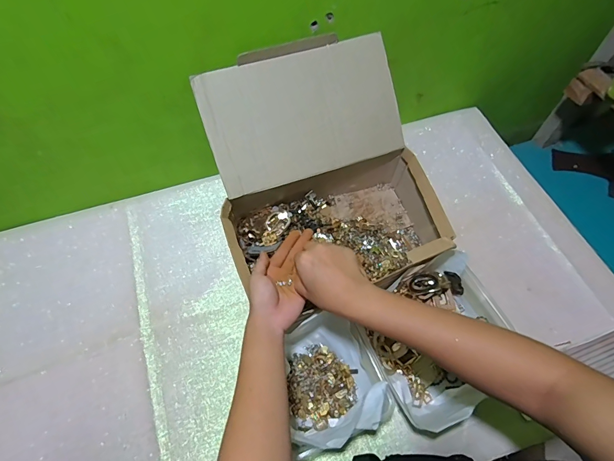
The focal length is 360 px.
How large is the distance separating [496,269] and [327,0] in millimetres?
519

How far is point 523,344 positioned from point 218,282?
1.495ft

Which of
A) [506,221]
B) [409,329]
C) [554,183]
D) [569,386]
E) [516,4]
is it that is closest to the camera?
[569,386]

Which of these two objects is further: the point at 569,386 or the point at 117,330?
the point at 117,330

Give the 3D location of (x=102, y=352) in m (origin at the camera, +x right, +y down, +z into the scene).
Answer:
(-0.323, 0.192, 0.562)

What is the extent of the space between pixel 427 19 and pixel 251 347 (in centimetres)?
58.7

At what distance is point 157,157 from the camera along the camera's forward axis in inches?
24.75

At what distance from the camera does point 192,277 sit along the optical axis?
620 millimetres

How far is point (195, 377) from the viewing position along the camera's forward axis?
0.54 metres

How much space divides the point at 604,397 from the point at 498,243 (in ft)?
1.31

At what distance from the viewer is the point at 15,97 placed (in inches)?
19.11

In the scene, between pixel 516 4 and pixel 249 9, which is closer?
pixel 249 9

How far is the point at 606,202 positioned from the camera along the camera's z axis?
84.7 centimetres

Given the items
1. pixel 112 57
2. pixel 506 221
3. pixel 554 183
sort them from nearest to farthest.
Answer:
pixel 112 57, pixel 506 221, pixel 554 183

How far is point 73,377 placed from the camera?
54.3 centimetres

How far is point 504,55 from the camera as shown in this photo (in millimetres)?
827

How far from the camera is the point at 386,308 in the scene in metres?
0.38

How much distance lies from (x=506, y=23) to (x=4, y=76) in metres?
0.92

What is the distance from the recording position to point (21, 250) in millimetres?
650

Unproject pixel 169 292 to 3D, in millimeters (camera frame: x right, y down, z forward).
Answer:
(-234, 106, 605)

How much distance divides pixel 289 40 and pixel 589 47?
2.259 ft

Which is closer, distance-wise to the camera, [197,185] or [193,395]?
[193,395]

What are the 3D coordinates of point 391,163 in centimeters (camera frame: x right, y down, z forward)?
(16.2, -12.9, 68.5)
